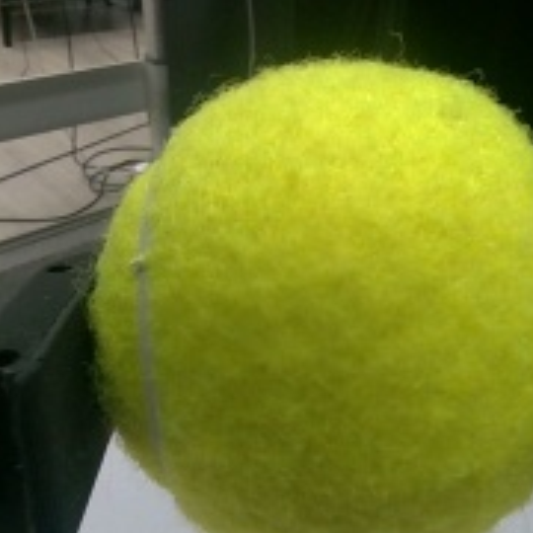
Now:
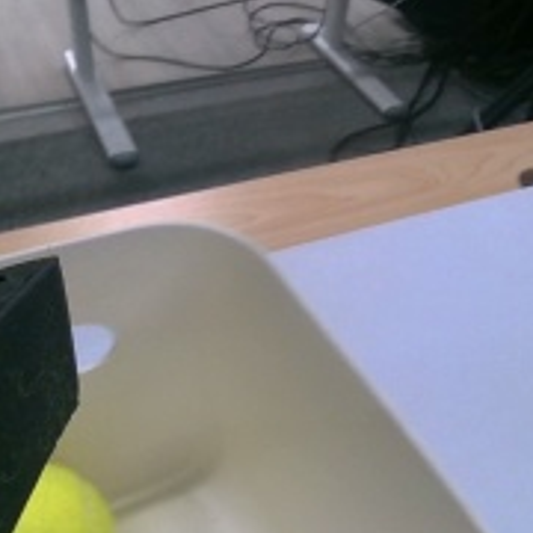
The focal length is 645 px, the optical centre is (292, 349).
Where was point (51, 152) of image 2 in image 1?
out of view
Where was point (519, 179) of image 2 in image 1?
hidden
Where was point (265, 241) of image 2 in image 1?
out of view
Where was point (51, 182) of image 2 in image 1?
out of view
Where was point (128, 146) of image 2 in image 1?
out of view
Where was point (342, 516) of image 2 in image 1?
out of view
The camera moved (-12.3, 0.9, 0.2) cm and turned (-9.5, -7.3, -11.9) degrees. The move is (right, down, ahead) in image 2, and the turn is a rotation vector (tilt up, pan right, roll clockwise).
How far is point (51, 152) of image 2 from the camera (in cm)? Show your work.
Match in image 1: out of view, so can't triangulate
Depth ≈ 155.3 cm
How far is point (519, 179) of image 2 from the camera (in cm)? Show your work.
Match in image 1: hidden, so can't triangulate
Depth ≈ 55.8 cm
